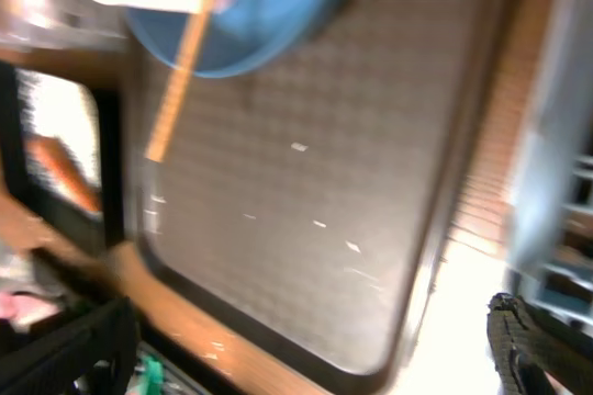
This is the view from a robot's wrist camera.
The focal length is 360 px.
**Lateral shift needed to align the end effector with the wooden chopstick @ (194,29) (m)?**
0.068 m left

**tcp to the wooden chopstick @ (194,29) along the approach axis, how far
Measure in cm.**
16.6 cm

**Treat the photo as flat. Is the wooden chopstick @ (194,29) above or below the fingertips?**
above

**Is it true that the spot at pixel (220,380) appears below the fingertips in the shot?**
yes

